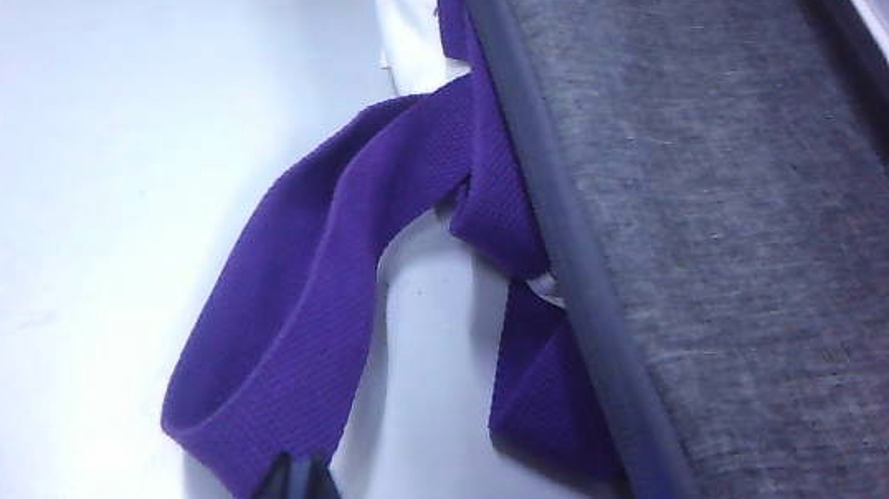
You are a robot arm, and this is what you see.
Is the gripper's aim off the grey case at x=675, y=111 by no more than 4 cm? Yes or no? no
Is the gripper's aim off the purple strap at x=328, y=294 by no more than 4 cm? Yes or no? no
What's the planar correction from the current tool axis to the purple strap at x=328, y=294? You'd move 0.5 cm to the left and 6.0 cm down.
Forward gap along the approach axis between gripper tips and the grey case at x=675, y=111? Estimated 12.7 cm.
